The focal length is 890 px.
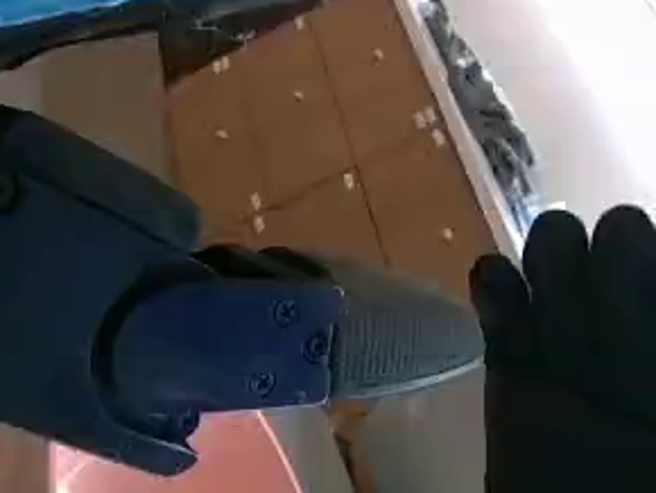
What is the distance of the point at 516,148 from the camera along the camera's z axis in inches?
96.94

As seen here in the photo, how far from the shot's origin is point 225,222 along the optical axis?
253.0 cm

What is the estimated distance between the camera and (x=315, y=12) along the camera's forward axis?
2.80 meters

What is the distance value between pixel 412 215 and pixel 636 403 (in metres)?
1.95

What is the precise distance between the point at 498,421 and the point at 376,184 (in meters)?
2.04

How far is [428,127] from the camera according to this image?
2.37 m

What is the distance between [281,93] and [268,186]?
0.34 meters

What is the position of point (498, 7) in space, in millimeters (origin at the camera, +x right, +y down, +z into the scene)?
(564, -788, 2849)

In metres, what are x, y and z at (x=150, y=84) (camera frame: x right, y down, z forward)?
(-0.583, -0.534, 2.904)

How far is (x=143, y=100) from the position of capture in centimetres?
280.3

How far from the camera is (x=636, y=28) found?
8.379 ft

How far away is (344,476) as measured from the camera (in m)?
1.73

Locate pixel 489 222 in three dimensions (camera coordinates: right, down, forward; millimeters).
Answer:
(391, -59, 2141)

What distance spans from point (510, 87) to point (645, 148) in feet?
1.60

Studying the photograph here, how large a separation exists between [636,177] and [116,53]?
1.61 meters

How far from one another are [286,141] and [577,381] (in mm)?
2295

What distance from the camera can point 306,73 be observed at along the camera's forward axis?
2.68 metres

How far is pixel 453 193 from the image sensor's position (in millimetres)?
2231
